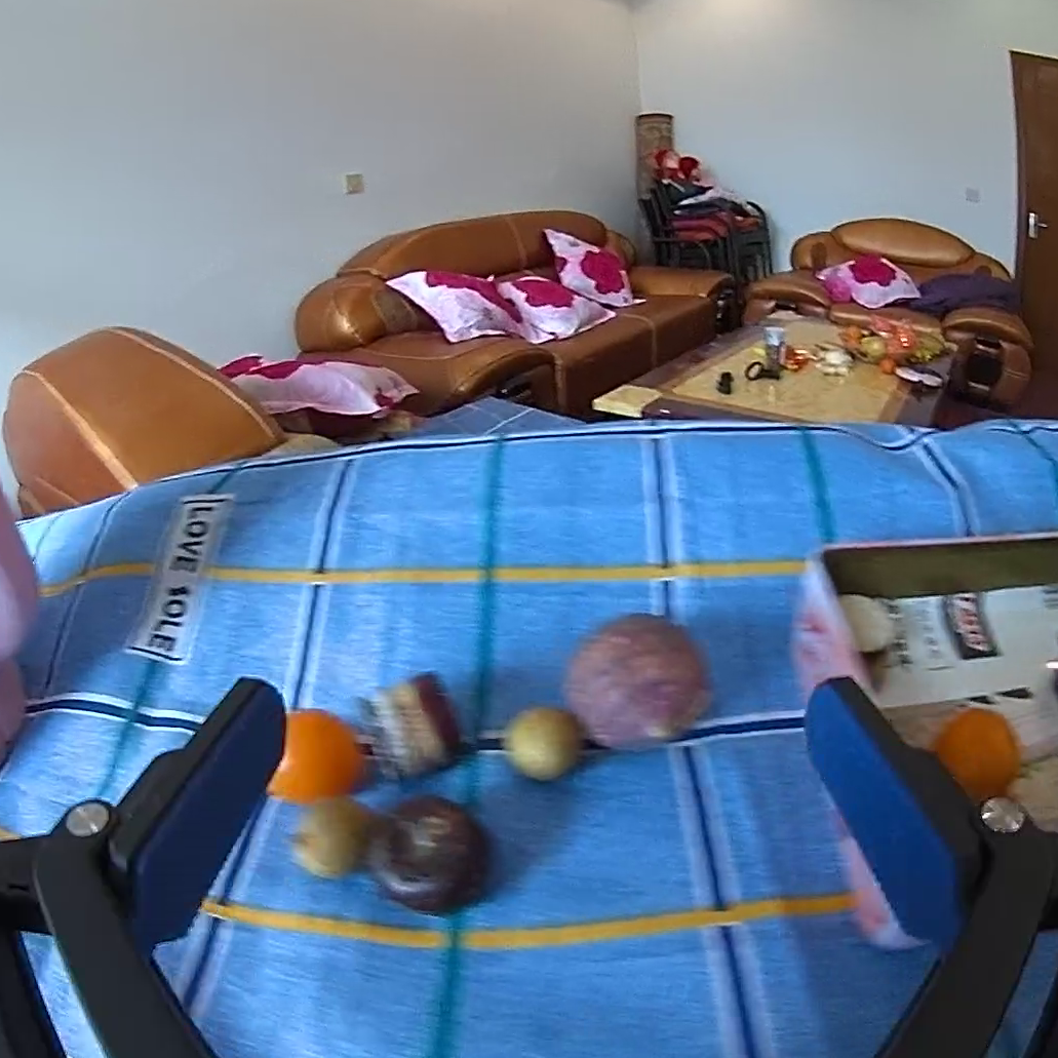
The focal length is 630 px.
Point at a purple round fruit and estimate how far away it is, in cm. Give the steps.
Location: (638, 683)
Edge pixels: (581, 722), (695, 642)
Apparent size = sqrt((695 - 581)^2 + (722 - 642)^2) = 139 px
Actual size: about 4.7 cm
Depth = focal length * actual size / apparent size = 630 * 4.7 / 139 = 21.3 cm
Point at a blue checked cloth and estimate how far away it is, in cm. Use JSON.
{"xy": [661, 962], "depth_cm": 13.8}
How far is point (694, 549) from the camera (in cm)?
27.7
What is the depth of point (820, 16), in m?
2.867
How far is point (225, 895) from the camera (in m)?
0.159
